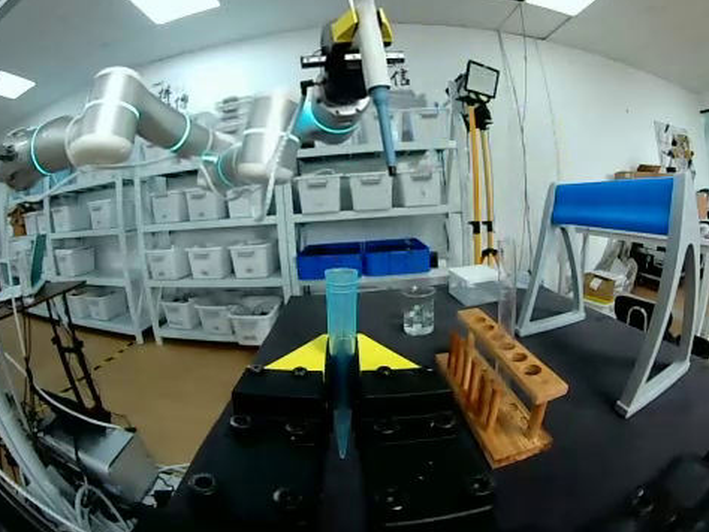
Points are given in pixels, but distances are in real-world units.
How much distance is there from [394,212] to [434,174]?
14.00 inches

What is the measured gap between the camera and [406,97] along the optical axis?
2304mm

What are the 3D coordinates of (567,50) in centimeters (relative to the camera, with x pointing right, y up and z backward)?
(236.5, 220.6, -220.9)

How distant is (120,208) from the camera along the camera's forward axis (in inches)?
75.67

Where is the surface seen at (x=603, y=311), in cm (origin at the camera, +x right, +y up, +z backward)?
(173.2, -38.9, -168.5)

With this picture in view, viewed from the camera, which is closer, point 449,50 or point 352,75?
point 352,75

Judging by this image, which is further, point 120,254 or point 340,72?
point 120,254

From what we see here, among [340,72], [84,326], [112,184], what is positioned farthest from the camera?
[84,326]

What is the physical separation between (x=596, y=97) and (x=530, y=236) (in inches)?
73.34

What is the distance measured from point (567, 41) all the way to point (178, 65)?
158.01 inches

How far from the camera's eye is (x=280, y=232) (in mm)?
2004

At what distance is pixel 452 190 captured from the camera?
230.6 cm

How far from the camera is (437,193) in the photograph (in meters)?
1.921

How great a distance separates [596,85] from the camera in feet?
7.496

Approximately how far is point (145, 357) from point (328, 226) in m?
1.791

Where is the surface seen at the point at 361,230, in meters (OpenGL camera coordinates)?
(0.054, 0.283, -2.534)

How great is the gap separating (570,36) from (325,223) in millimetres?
3190

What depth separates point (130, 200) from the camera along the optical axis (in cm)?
212.3

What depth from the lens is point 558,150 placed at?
243.0cm

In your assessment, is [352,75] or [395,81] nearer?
[352,75]

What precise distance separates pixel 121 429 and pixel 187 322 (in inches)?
59.45

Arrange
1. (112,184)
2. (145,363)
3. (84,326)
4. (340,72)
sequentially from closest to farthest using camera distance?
(340,72), (145,363), (112,184), (84,326)

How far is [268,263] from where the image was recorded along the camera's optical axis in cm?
212.0
